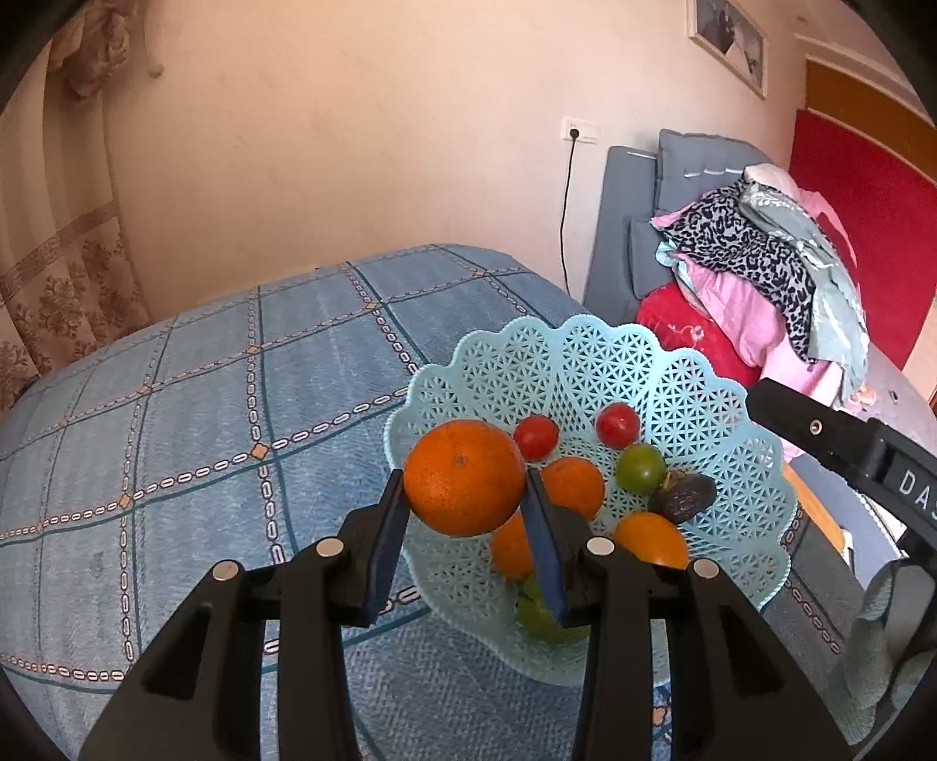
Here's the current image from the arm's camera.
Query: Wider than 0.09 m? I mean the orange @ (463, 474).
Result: No.
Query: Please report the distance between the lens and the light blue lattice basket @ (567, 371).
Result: 23.8 cm.
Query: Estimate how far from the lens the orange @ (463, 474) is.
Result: 10.2 cm.
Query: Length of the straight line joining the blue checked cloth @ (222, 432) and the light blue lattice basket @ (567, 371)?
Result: 25.3 cm.
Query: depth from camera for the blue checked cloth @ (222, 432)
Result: 22.1 cm.
